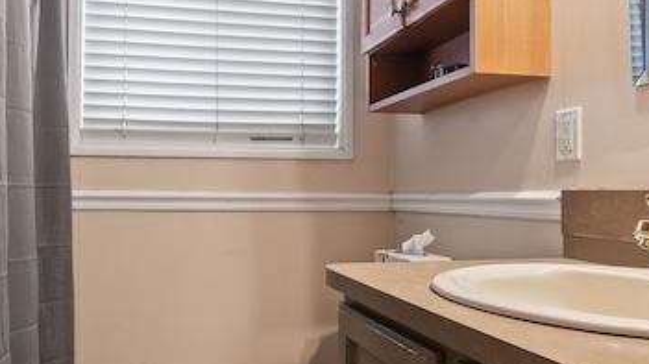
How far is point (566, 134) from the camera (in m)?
1.256
